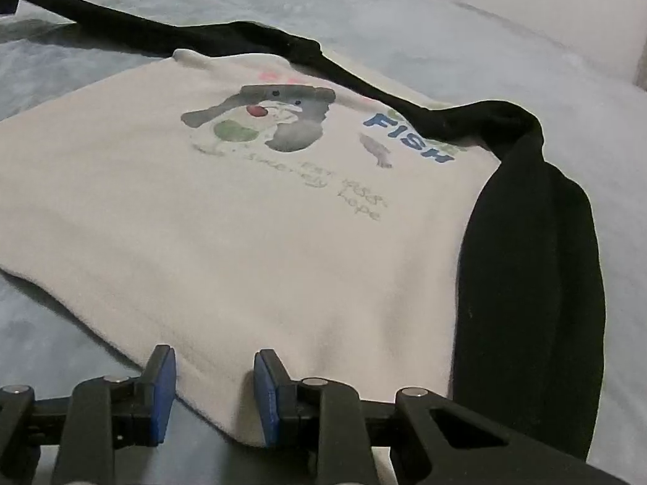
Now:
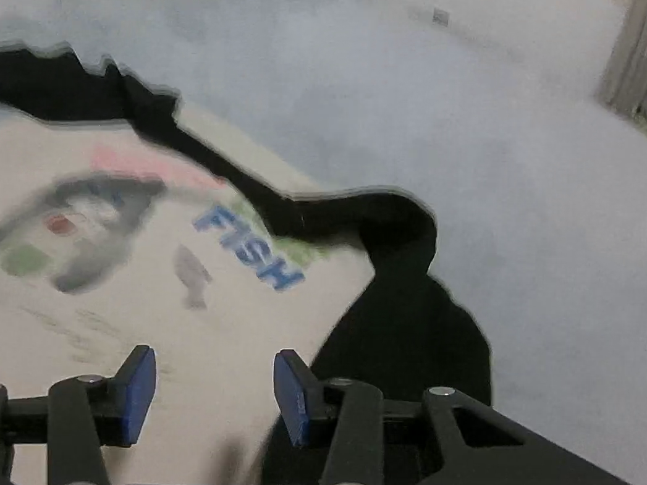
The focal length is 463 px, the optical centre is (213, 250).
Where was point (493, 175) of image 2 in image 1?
[561, 127]
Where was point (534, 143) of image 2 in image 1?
[588, 107]
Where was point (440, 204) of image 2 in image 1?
hidden
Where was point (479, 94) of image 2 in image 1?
[535, 68]
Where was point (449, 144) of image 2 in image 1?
[521, 102]
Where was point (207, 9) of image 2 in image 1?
out of view
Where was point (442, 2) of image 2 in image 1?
out of view
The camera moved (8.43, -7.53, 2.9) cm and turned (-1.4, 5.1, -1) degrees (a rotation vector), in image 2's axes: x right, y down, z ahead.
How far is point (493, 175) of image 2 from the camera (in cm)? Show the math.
In image 1: (561, 127)
Lens distortion: too large to triangulate
Depth ≈ 45.2 cm
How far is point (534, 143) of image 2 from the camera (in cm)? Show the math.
In image 1: (588, 107)
Lens distortion: too large to triangulate
Depth ≈ 56.0 cm
